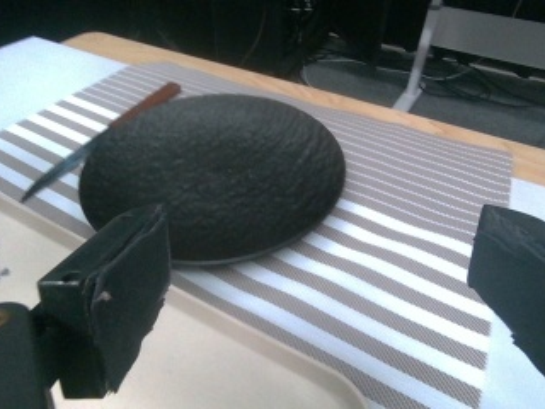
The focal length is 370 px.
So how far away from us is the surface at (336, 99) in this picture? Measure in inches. 18.0 inches
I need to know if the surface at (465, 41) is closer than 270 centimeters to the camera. yes
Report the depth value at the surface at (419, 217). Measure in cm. 28.8 centimeters
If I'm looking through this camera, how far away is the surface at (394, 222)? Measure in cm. 28.4 centimeters
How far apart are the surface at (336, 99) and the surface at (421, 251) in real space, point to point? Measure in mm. 256 millimeters
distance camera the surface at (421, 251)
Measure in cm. 26.3 centimeters
